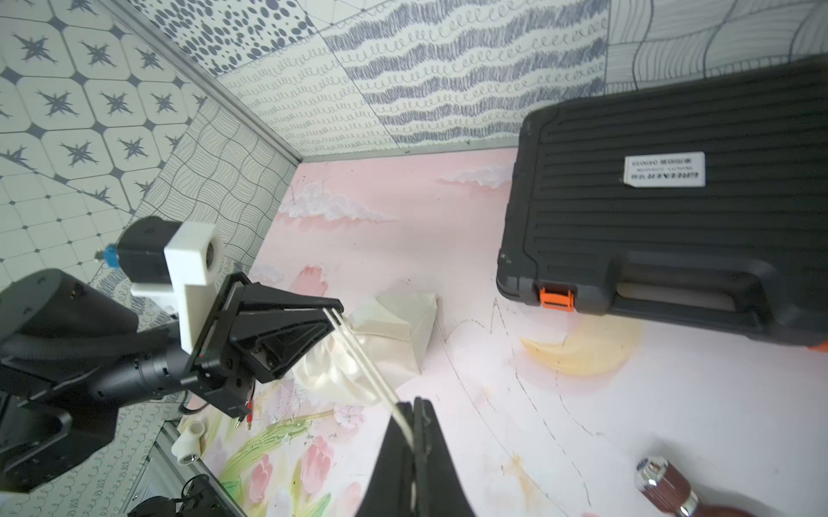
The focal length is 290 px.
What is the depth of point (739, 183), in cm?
29.0
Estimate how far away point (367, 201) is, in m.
0.67
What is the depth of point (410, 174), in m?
0.63
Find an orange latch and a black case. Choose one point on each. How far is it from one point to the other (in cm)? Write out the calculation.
Orange latch: pixel (562, 302), depth ~ 34.6 cm
Black case: pixel (734, 238), depth ~ 27.5 cm
Gap across the image ~ 14.4 cm
Depth gap = 34.6 - 27.5 = 7.1 cm
Total distance = sqrt(gap across the image**2 + depth gap**2) = sqrt(14.4**2 + 7.1**2) = 16.1 cm
